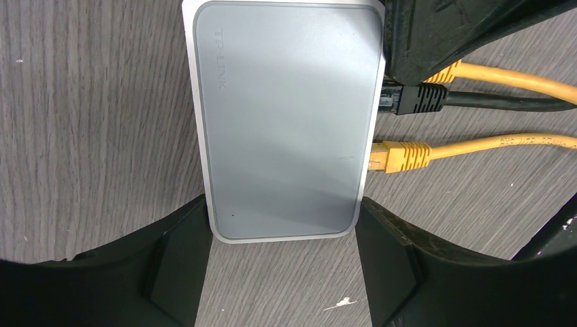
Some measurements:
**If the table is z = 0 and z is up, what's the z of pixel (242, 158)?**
0.9 inches

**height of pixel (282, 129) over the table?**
0.9 inches

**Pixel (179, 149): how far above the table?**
0.0 inches

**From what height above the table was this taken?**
5.0 inches

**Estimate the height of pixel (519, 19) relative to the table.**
1.8 inches

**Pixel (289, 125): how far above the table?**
0.9 inches

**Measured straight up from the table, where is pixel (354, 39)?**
0.9 inches

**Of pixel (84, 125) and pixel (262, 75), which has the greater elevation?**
pixel (262, 75)

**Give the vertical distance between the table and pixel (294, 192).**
0.9 inches

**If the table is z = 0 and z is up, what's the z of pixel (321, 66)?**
0.9 inches

